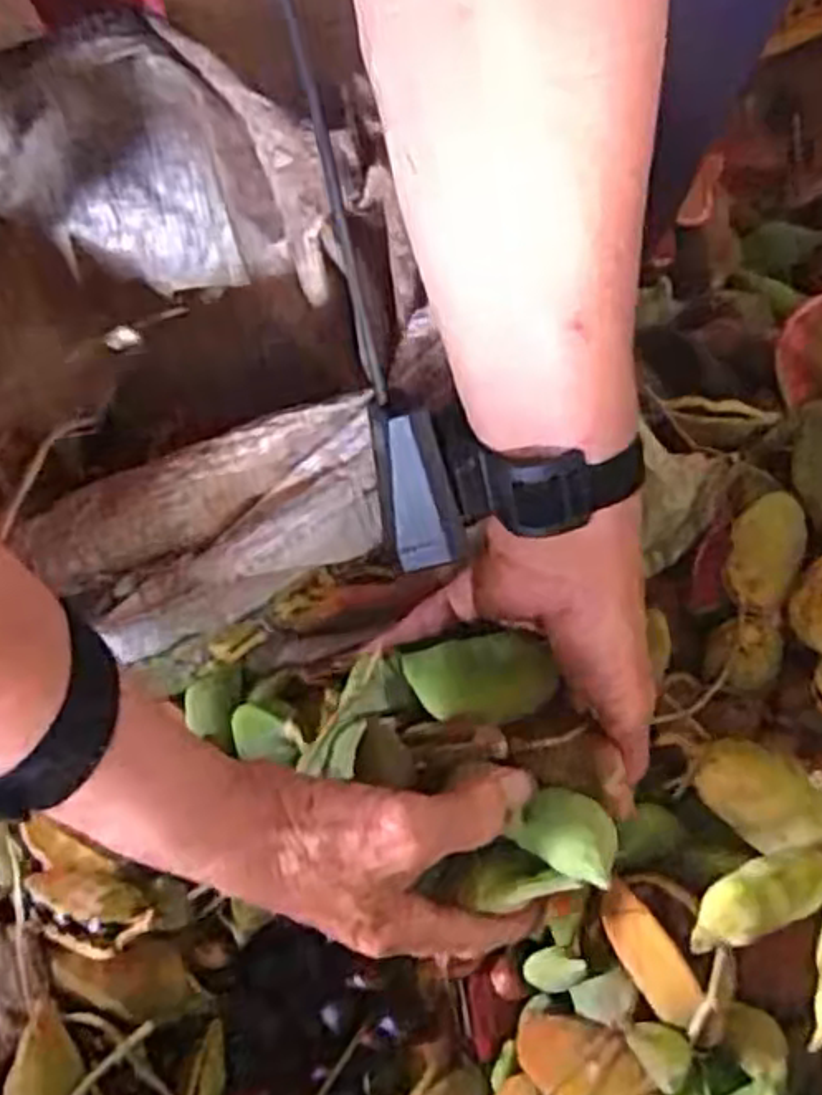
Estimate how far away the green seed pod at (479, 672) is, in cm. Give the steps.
Opposite edges: (410, 690), (556, 668)
Actual size: about 7.2 cm
Size in pixels = sqrt((556 - 410)^2 + (690 - 668)^2) = 148 px
Focal length: about 1000 px
Distance = focal length * actual size / size in pixels = 1000 * 7.2 / 148 = 48.6 cm
